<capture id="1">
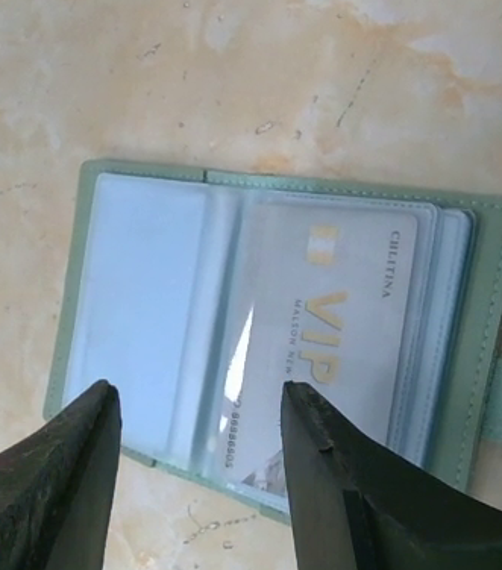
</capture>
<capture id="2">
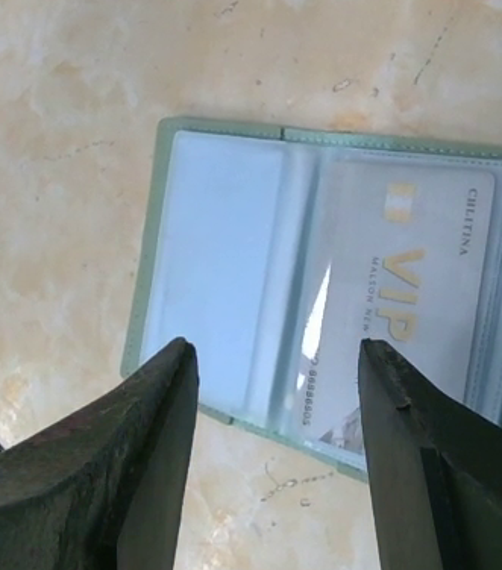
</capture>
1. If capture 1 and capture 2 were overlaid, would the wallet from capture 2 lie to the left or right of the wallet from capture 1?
right
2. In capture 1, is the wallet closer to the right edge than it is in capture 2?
no
